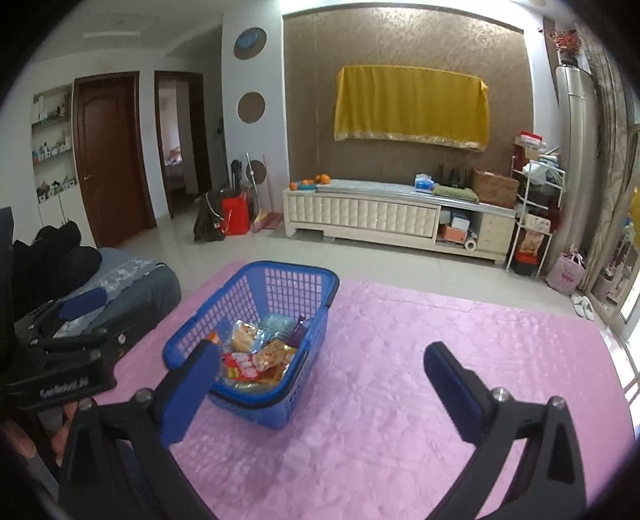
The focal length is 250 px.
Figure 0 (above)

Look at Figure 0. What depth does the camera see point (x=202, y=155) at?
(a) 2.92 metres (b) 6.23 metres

(a)

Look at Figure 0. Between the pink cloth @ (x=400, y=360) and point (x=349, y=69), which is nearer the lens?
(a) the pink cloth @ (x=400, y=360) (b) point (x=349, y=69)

(a)

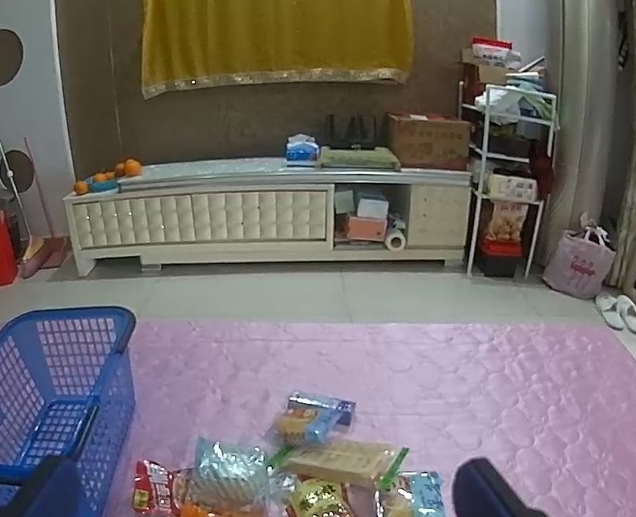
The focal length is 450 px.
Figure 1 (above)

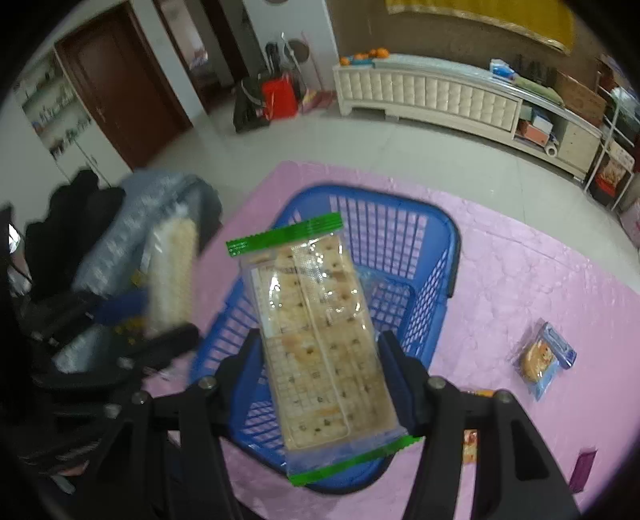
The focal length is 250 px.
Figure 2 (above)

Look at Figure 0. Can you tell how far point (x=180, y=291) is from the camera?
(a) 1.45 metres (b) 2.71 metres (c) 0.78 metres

(c)

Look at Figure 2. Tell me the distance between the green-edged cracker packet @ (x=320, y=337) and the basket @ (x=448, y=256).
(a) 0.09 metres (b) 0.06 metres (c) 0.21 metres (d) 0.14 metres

(d)

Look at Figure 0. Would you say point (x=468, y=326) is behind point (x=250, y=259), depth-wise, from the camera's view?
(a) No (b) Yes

(a)

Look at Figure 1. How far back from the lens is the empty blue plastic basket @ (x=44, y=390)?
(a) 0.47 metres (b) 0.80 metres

(a)

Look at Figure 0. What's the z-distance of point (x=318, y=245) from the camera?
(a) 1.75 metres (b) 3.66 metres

(a)

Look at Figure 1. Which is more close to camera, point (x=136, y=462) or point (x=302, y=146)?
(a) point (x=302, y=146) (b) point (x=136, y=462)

(b)

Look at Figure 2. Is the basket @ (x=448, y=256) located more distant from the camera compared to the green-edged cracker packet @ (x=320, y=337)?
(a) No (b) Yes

(b)

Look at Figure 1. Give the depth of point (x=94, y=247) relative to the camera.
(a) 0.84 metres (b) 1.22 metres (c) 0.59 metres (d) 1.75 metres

(d)

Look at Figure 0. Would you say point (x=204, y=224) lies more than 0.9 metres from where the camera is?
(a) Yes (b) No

(a)

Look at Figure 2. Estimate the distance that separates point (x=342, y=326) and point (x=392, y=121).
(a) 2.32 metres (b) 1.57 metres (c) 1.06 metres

(b)

